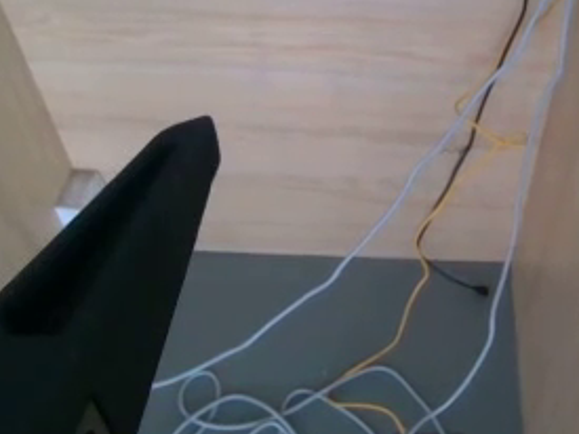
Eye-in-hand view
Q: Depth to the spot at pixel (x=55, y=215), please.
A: ~47 inches.
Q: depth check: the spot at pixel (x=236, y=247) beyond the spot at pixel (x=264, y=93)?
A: Yes.
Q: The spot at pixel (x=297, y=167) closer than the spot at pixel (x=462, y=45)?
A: No.
